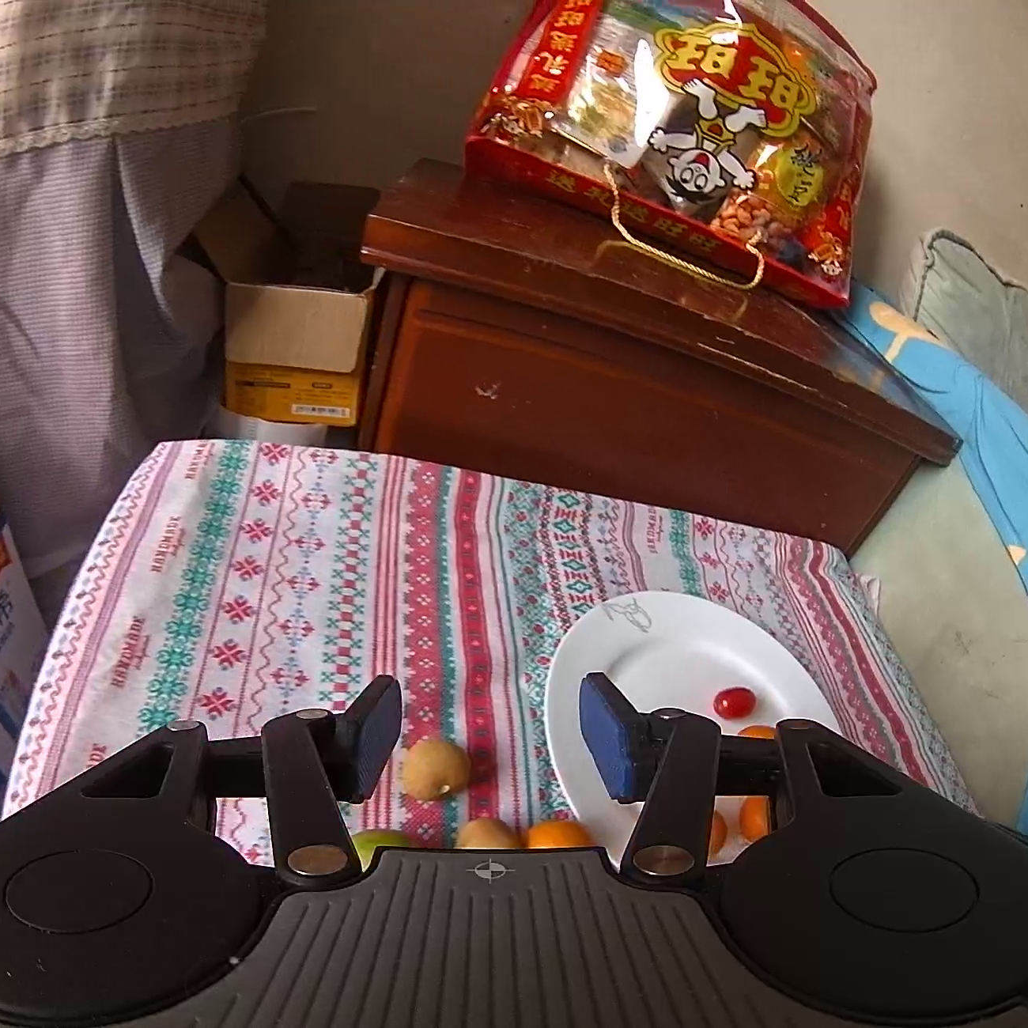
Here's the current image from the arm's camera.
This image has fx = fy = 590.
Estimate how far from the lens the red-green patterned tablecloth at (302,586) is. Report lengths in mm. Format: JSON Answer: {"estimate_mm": 311}
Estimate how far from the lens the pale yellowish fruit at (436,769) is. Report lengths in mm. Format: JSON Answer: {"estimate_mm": 237}
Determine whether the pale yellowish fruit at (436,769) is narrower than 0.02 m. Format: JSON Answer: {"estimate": false}
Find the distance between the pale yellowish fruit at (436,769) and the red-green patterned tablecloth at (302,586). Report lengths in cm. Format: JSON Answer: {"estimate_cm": 13.1}
